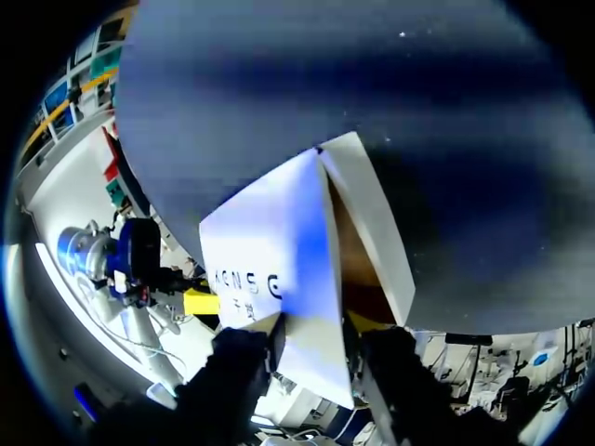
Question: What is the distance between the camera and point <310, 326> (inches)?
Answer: 4.2 in.

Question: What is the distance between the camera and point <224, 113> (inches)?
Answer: 5.1 in.

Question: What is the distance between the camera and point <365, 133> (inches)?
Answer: 3.8 in.

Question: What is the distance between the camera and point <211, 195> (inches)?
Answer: 9.1 in.

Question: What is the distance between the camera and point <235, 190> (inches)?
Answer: 7.7 in.

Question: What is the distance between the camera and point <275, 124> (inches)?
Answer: 4.7 in.

